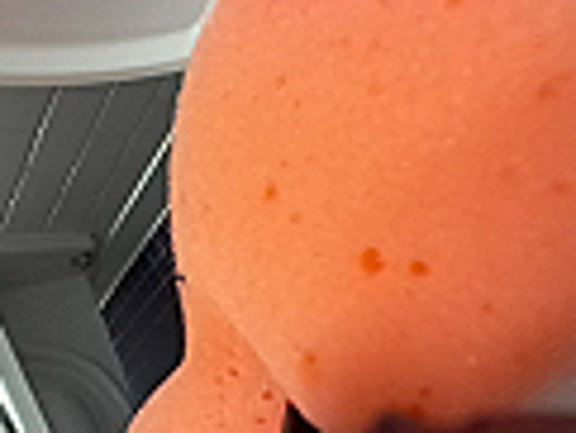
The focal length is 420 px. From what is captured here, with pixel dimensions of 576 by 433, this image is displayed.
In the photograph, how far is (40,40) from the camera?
192 millimetres

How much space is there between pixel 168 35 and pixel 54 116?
44.8cm

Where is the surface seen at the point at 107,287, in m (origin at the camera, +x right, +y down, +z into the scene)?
(-0.489, 0.193, 1.089)

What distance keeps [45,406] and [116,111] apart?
0.470 m

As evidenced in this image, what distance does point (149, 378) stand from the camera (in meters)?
1.048

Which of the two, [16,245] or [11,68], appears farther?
[16,245]

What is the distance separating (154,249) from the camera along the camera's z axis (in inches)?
38.91

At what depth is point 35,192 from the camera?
0.664 m

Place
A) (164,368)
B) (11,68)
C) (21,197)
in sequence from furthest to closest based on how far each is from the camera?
(164,368) > (21,197) > (11,68)

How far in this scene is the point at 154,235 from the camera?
3.227 feet

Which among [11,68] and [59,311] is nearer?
[11,68]

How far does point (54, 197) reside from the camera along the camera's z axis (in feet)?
2.301

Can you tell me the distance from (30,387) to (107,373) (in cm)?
22.3

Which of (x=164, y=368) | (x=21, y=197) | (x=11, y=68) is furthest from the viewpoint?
(x=164, y=368)

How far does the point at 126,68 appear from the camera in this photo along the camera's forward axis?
0.214 m

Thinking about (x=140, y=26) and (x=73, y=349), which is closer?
(x=140, y=26)

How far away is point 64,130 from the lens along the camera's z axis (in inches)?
23.93

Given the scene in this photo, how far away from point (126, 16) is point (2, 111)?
1.398ft

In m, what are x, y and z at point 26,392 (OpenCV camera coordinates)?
(-0.362, 0.244, 0.545)

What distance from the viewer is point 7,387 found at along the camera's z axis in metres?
0.536

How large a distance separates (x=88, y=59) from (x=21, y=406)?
53.7 cm

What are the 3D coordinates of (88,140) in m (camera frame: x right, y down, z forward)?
(-0.325, -0.124, 0.655)

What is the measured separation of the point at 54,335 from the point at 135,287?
285mm
